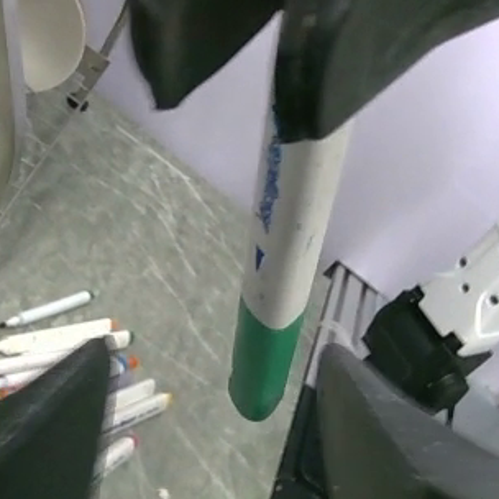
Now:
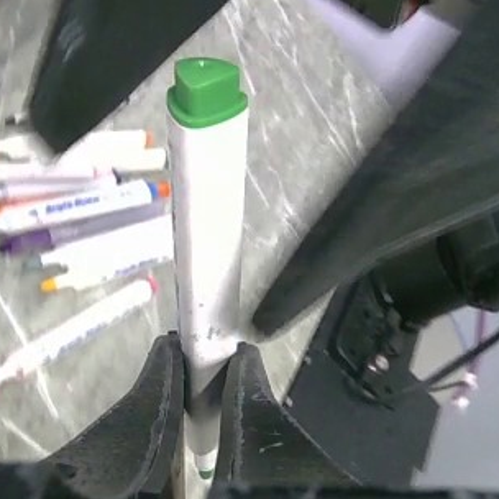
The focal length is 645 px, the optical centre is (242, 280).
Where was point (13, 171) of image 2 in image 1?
[10, 363]
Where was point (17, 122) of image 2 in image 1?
[8, 326]
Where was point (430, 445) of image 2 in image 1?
out of view
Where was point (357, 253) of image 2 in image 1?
moved
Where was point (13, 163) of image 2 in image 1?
[9, 357]
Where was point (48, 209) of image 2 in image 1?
hidden
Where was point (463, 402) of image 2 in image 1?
out of view
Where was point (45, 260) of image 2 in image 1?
hidden
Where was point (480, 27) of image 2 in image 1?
moved
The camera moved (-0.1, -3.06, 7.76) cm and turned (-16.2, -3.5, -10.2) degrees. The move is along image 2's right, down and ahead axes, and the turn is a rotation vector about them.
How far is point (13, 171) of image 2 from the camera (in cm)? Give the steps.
In image 1: (10, 363)
Lens distortion: small
Without the rotation = (10, 363) rotated by (16.2, 3.5, 10.2) degrees = (56, 142)
Shift in x = 56 - 13 = 43 px
Pixels from centre = 56 - 242 = -186 px
Depth = (focal length * move right - pixels from centre * move ahead) / shift = (645 * (-0.1) - (-186) * 7.76) / 43 = (-64.5 - (-1443.36)) / 43 = 1378.86 / 43 = 32.1 cm
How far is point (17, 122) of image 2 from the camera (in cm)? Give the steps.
In image 1: (8, 326)
Lens distortion: small
Without the rotation = (8, 326) rotated by (16.2, 3.5, 10.2) degrees = (58, 104)
Shift in x = 58 - 17 = 41 px
Pixels from centre = 58 - 242 = -184 px
Depth = (focal length * move right - pixels from centre * move ahead) / shift = (645 * (-0.1) - (-184) * 7.76) / 41 = (-64.5 - (-1427.84)) / 41 = 1363.34 / 41 = 33.3 cm
